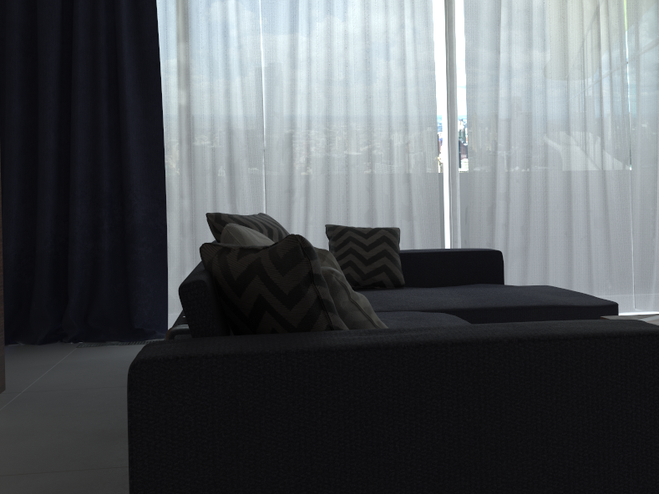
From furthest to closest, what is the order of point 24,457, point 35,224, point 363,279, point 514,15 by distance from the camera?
1. point 514,15
2. point 35,224
3. point 363,279
4. point 24,457

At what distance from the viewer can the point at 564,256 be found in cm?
476

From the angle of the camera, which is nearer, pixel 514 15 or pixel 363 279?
pixel 363 279

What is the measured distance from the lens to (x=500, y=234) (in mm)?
4731

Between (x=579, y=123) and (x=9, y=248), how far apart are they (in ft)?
11.8

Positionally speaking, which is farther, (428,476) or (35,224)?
(35,224)

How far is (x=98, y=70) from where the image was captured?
4347mm

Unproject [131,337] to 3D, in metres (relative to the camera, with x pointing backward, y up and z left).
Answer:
(-4.44, -0.53, 1.17)

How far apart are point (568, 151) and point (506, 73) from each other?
2.12 feet

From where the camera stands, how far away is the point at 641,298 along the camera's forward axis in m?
4.85

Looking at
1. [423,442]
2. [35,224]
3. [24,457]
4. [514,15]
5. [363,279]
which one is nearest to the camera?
[423,442]

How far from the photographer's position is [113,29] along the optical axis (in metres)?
4.41

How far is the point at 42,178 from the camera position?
4.31 metres

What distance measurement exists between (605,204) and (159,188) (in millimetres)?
2831

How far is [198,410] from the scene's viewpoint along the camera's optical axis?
125 centimetres

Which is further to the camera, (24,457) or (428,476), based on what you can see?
(24,457)

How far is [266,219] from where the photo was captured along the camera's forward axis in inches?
149

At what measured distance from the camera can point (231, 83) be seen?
451 cm

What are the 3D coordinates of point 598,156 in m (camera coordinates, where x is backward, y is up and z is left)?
(-4.76, 0.59, -1.76)

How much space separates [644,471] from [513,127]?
11.9ft

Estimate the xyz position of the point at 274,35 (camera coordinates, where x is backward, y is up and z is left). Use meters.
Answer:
(-4.53, 1.32, 0.34)

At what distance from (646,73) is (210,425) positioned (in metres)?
4.49

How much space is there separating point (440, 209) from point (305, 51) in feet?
4.41
